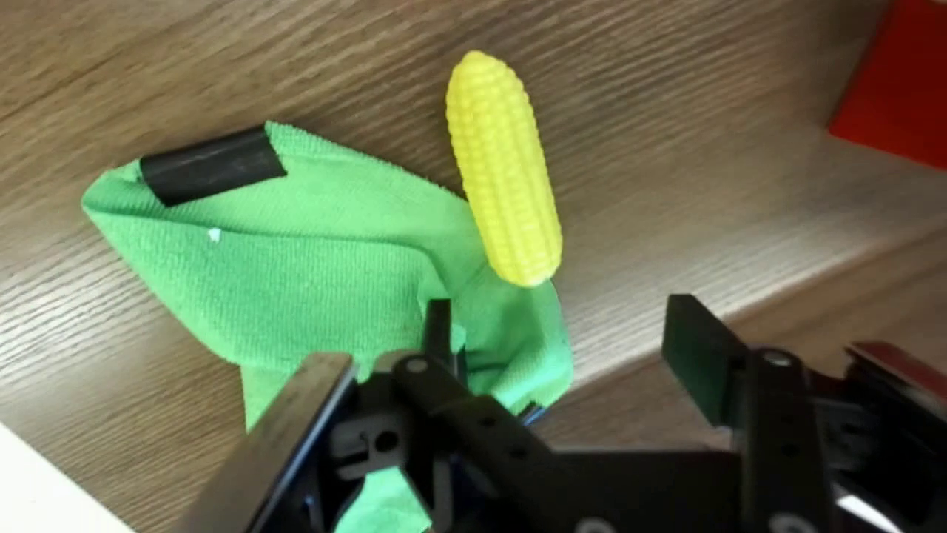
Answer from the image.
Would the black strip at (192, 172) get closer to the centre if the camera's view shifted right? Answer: No.
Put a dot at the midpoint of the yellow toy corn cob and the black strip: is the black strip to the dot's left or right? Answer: Left.
